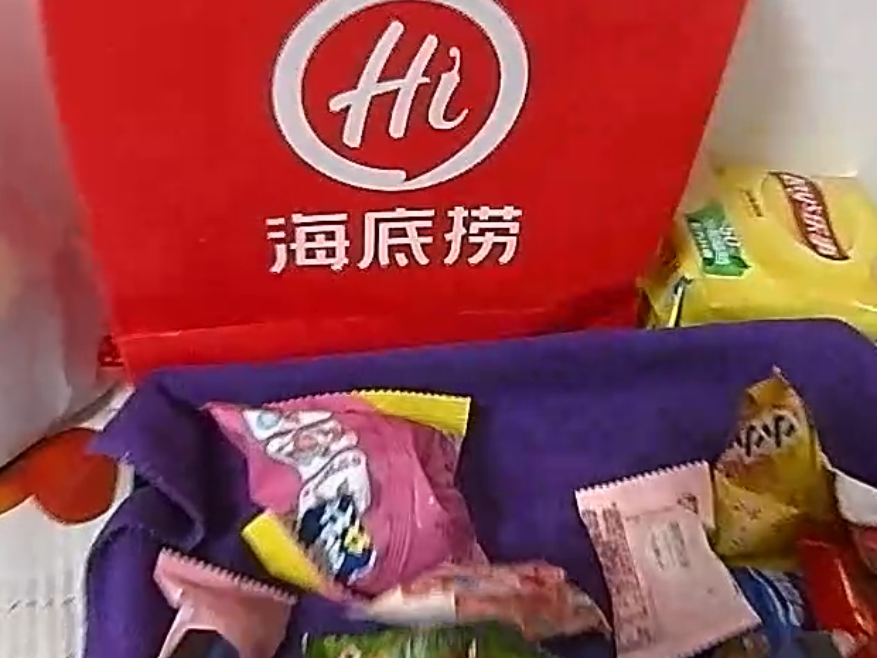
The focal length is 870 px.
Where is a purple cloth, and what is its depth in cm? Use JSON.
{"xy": [637, 412], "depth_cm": 38.1}
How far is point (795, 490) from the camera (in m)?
0.327
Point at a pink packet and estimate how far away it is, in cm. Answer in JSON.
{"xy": [340, 483], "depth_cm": 26.6}
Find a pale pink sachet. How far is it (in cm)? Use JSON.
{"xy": [658, 568], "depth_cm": 31.6}
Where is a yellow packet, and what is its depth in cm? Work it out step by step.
Location: (771, 476)
Endpoints: (773, 375), (773, 569)
Size in pixels = 569 - 375 = 194 px
True size ≈ 7.7 cm
Distance = focal length × true size / size in pixels = 870 × 7.7 / 194 = 34.5 cm
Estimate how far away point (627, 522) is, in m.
0.332
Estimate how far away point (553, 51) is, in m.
0.268
